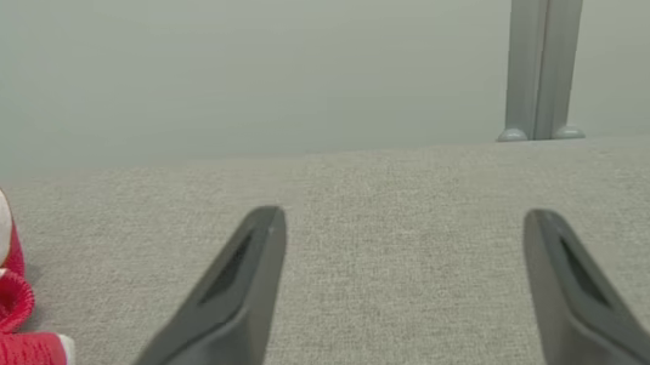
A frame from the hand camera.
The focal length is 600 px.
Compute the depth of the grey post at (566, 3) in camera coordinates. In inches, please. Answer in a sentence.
In this image, the depth of the grey post at (566, 3) is roughly 24.6 in.
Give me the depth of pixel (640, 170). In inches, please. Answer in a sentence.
Along the camera's viewing axis, pixel (640, 170) is 13.6 in out.
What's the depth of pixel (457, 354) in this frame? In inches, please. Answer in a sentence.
Looking through the camera, pixel (457, 354) is about 9.0 in away.
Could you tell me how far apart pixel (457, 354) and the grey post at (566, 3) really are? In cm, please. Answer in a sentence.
Measured point to point, pixel (457, 354) and the grey post at (566, 3) are 52.1 cm apart.
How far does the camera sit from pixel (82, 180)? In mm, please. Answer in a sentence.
The camera is separated from pixel (82, 180) by 418 mm.
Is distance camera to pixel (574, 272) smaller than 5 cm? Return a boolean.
false
